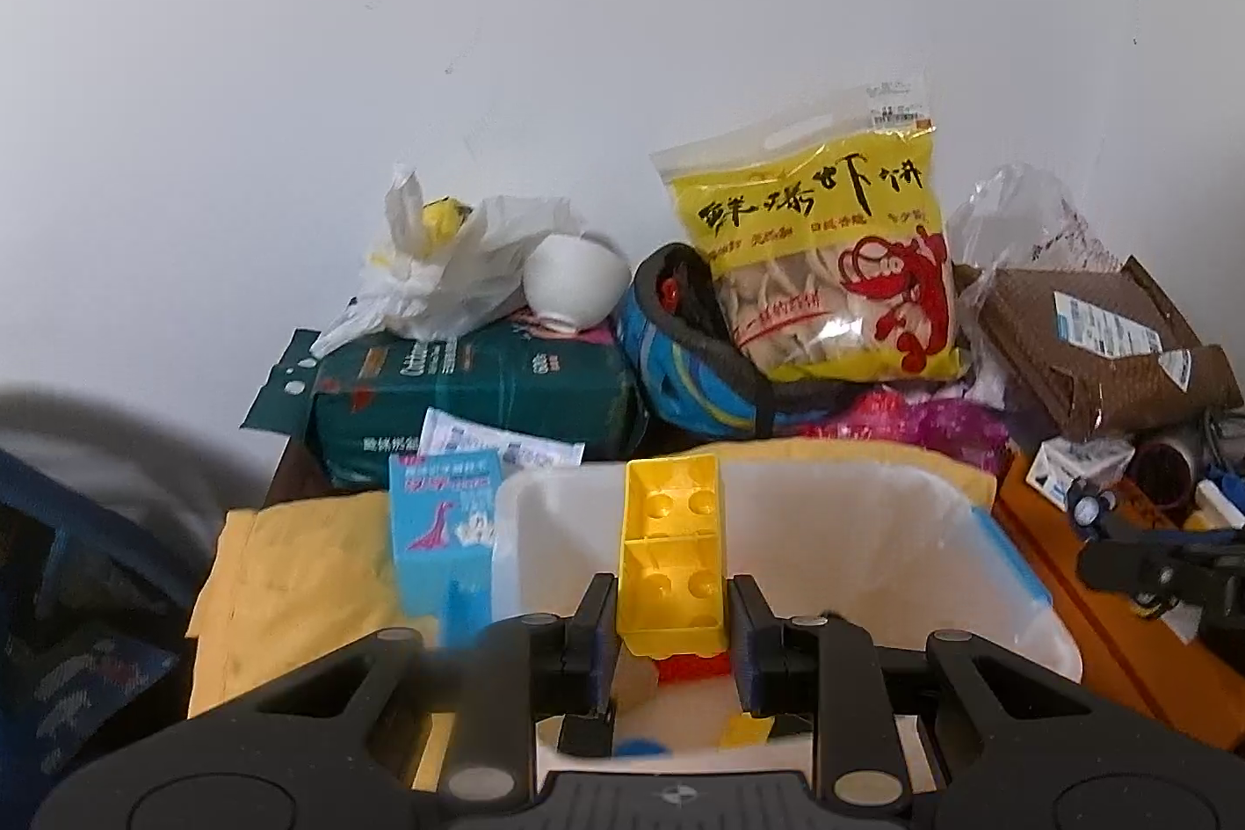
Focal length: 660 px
white plastic bin pixel = (937, 522)
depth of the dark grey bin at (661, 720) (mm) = No dark grey bin visible.
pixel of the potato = Can't see any potato.
